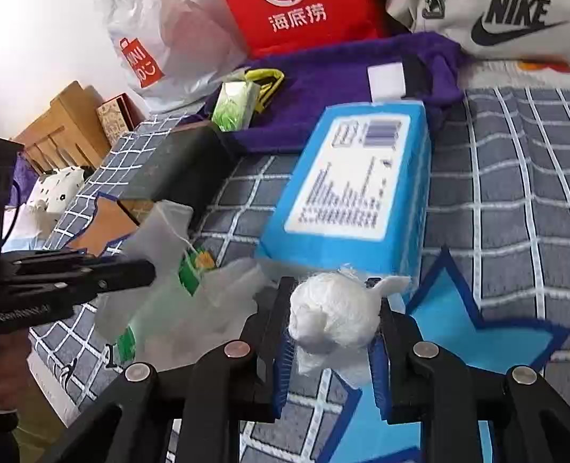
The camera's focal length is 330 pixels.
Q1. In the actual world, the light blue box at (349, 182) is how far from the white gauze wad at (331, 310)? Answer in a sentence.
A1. The actual distance between the light blue box at (349, 182) and the white gauze wad at (331, 310) is close to 12.7 centimeters.

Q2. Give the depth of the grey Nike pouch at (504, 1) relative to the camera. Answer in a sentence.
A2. The depth of the grey Nike pouch at (504, 1) is 25.7 centimeters.

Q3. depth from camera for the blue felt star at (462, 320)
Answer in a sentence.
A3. From the lens, the blue felt star at (462, 320) is about 17.4 centimeters away.

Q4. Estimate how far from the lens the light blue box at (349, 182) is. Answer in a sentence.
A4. Along the camera's viewing axis, the light blue box at (349, 182) is 20.6 centimeters out.

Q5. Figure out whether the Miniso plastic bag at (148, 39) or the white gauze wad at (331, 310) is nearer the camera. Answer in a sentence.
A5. Between the white gauze wad at (331, 310) and the Miniso plastic bag at (148, 39), the one closer to the camera is the white gauze wad.

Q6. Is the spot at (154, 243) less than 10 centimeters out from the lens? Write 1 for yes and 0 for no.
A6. 0

